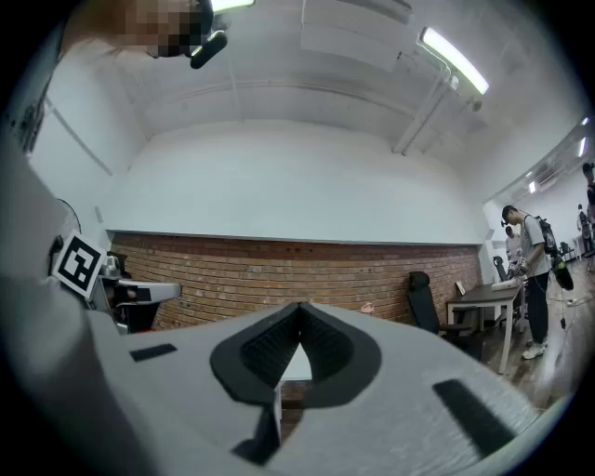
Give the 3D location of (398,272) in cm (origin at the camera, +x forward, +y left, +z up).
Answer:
(115.9, -93.8, -37.8)

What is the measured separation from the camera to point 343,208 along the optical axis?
1174mm

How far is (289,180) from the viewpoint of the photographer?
1.222 meters

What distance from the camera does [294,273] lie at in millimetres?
1078

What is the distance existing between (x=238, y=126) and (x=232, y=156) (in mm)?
629

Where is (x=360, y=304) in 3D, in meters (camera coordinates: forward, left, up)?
(1.031, -0.492, -0.585)

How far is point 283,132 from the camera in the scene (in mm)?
1485

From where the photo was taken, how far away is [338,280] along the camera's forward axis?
3.583ft

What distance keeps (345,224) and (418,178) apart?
145.4 cm

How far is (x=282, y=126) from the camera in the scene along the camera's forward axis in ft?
5.013

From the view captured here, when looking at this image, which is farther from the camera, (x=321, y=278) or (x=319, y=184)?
(x=319, y=184)

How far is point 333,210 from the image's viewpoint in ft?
3.792

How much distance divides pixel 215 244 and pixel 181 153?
127.8 centimetres

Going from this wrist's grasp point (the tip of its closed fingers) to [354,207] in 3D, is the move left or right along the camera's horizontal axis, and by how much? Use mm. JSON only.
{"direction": "right", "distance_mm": 489}

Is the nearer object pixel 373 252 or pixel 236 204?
pixel 236 204

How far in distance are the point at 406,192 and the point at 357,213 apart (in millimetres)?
803

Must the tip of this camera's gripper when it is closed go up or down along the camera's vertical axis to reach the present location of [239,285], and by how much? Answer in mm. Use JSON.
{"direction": "down", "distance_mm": 352}

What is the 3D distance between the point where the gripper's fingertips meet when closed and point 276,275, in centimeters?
100.7

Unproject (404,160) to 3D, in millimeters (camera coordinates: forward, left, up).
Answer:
(1597, -1494, 1050)

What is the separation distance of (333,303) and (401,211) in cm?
111.9

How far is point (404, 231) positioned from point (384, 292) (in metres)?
0.612

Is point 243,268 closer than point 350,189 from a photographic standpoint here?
Yes

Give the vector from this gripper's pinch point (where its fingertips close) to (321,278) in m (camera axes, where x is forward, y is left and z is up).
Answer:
(0.980, -0.173, -0.307)

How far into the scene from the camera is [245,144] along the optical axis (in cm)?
135.5

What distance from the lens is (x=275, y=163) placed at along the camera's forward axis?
1287 mm
